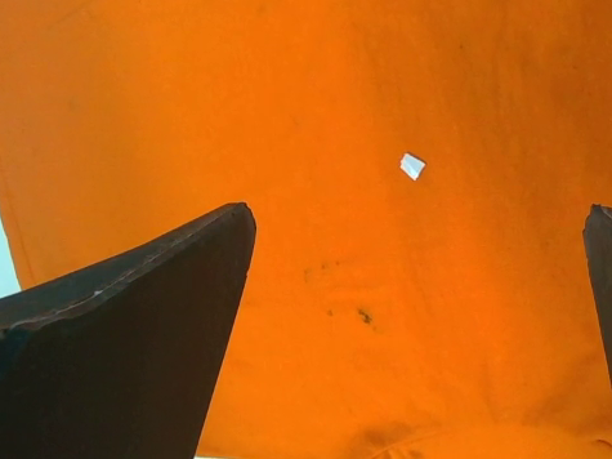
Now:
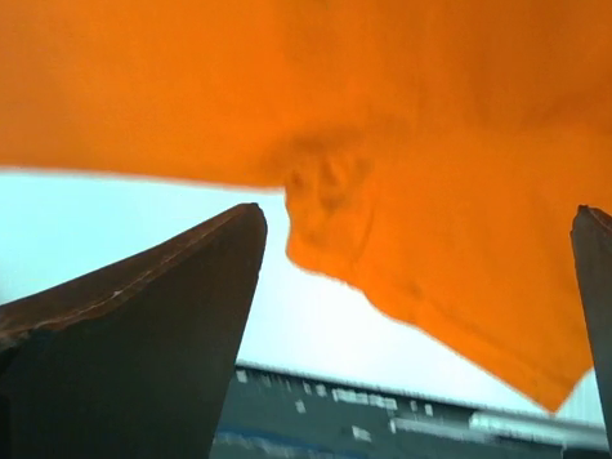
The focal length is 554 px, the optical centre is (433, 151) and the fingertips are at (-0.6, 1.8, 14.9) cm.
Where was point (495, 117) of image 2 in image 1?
[502, 418]
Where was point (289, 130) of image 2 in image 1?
[361, 425]
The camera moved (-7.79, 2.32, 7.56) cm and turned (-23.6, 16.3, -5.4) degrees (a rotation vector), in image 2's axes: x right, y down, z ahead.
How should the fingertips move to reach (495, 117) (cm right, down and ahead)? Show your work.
Same point in image 1: (502, 418)
Lens distortion: small
With the camera's turn undone = (502, 418) rotated by (23.6, -16.3, 5.4) degrees = (329, 169)
Disparity in x = 329 - 495 = -166 px
Pixels from centre = 329 - 433 = -104 px
Depth = (focal length · move right - pixels from centre · move ahead) / disparity = (554 · (-7.79) - (-104) · 7.56) / (-166) = (-4315.66 - (-786.24)) / (-166) = -3529.42 / (-166) = 21.3 cm
Right of the camera = (x - centre x) · depth / focal length = (495 - 433) · 21.3 / 554 = 2.4 cm
Down from the camera = (y - centre y) · depth / focal length = (117 - 151) · 21.3 / 554 = -1.3 cm
Offset = (right, down, depth) - fingertips = (2.4, -1.3, 21.3) - (-0.6, 1.8, 14.9) = (3.0, -3.1, 6.4) cm
Between the fingers? no
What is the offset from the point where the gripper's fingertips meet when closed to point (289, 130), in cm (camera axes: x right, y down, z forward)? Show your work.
Same point in image 1: (361, 425)
Lens distortion: small
With the camera's turn undone = (361, 425) rotated by (23.6, -16.3, 5.4) degrees = (190, 172)
Disparity in x = 190 - 289 = -99 px
Pixels from centre = 190 - 433 = -243 px
Depth = (focal length · move right - pixels from centre · move ahead) / disparity = (554 · (-7.79) - (-243) · 7.56) / (-99) = (-4315.66 - (-1837.08)) / (-99) = -2478.58 / (-99) = 25.0 cm
Right of the camera = (x - centre x) · depth / focal length = (289 - 433) · 25.0 / 554 = -6.5 cm
Down from the camera = (y - centre y) · depth / focal length = (130 - 151) · 25.0 / 554 = -0.9 cm
Offset = (right, down, depth) - fingertips = (-6.5, -0.9, 25.0) - (-0.6, 1.8, 14.9) = (-5.9, -2.7, 10.1) cm
Between the fingers? no
